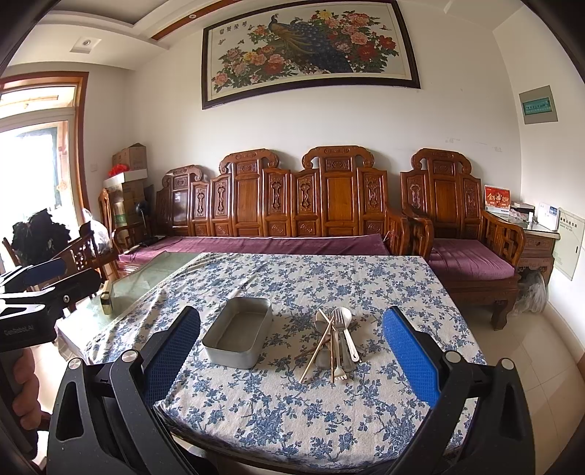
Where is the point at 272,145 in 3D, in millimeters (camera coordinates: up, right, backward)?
(776, -146, -1611)

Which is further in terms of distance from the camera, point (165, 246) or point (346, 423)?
point (165, 246)

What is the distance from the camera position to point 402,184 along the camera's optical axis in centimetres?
140.5

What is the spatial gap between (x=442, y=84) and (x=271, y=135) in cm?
145.5

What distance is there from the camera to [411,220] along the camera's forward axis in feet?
3.357

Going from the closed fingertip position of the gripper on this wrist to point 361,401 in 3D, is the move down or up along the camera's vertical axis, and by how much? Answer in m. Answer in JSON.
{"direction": "down", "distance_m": 0.242}

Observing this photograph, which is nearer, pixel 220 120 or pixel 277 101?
pixel 277 101

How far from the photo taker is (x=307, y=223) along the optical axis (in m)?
1.605

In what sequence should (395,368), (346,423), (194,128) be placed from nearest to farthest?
(346,423)
(395,368)
(194,128)

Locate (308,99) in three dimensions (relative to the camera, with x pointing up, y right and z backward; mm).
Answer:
(1099, 132, -1425)

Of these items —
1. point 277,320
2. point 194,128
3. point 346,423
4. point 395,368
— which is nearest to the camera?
point 346,423

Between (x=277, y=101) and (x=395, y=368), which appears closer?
(x=395, y=368)

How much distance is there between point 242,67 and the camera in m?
1.406

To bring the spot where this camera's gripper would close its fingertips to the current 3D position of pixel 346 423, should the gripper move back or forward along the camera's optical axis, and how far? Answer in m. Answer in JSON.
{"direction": "forward", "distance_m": 0.153}

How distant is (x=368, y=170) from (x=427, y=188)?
45.3 cm

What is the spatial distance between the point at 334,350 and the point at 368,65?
1.802 m

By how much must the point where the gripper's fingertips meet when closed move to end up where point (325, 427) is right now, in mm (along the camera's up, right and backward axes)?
(-262, 56, -151)

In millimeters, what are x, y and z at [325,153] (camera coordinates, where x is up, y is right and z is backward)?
(663, 245, -1497)

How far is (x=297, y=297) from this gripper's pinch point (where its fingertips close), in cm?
56.1

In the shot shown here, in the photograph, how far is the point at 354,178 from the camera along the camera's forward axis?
1480 millimetres

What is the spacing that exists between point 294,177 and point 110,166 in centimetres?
208.9

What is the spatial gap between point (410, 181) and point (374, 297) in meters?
1.130

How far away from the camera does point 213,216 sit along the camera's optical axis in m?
1.803

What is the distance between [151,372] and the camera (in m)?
0.063

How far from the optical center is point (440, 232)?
134.9 cm

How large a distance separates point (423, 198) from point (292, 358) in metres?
1.435

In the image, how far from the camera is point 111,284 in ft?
2.221
